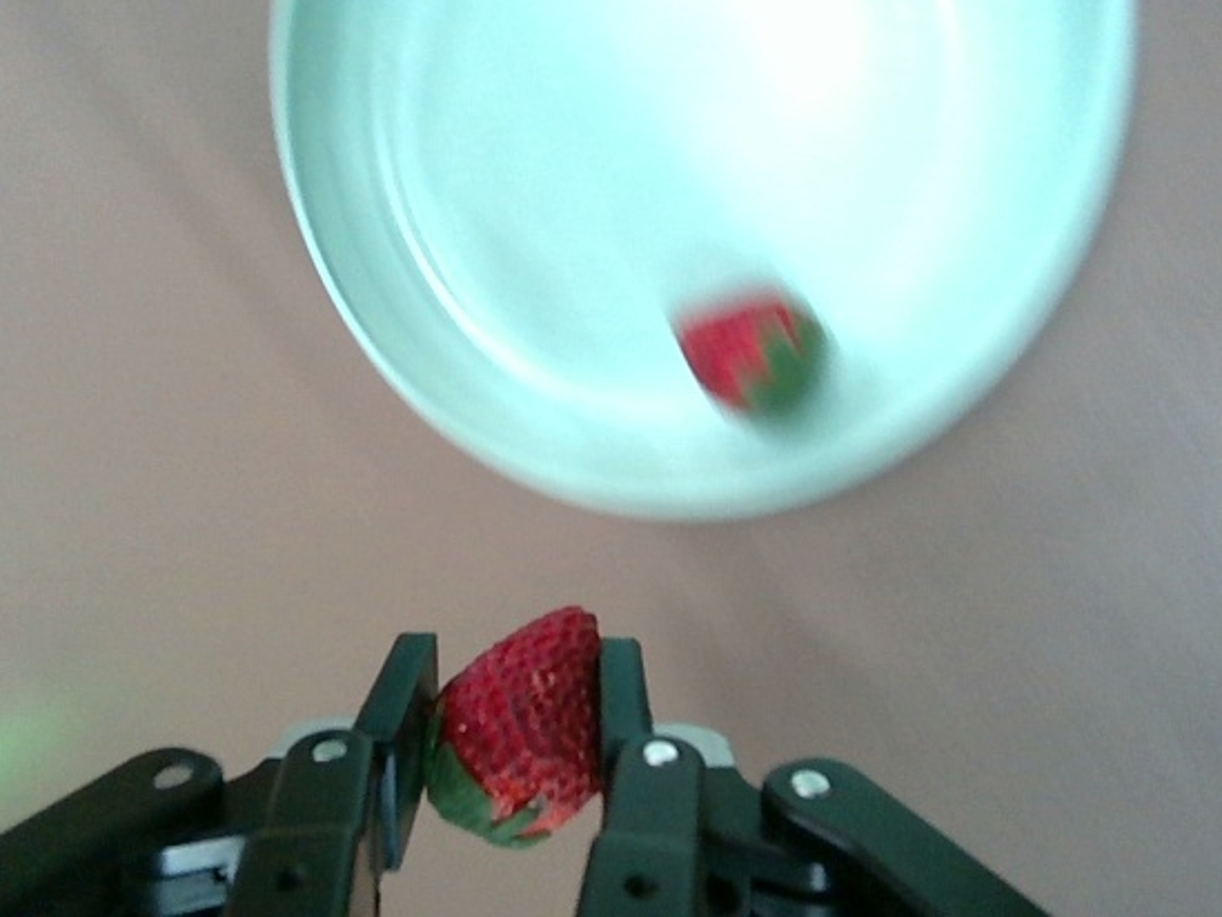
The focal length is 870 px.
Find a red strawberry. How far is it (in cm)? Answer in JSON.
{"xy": [519, 724], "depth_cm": 13.6}
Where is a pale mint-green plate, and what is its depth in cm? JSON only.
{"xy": [519, 183], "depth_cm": 23.3}
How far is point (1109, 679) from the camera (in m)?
0.213
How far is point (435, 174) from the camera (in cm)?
24.0
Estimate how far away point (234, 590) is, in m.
0.322
